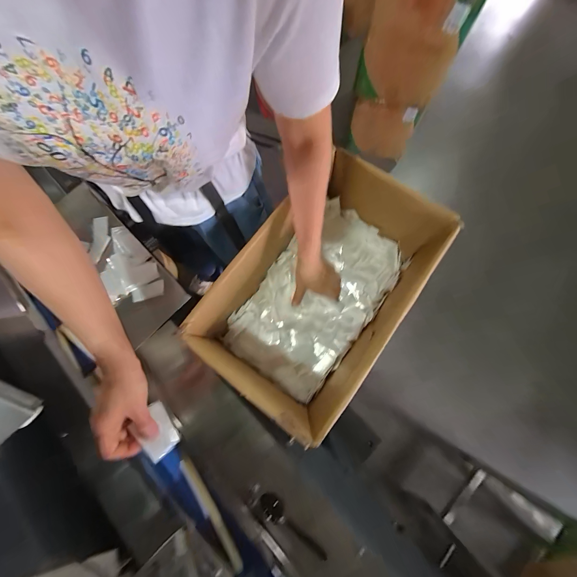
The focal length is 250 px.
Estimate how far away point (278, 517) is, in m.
0.398
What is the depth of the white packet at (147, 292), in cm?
50.9
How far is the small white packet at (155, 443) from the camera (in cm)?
35.9
